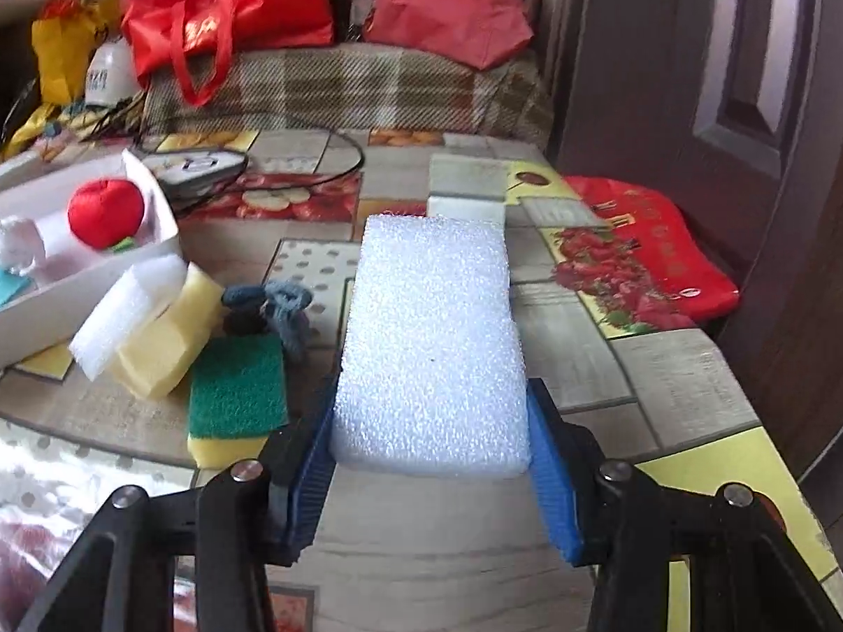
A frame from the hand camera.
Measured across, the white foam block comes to 1.9 inches.
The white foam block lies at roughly 4.5 inches from the camera.
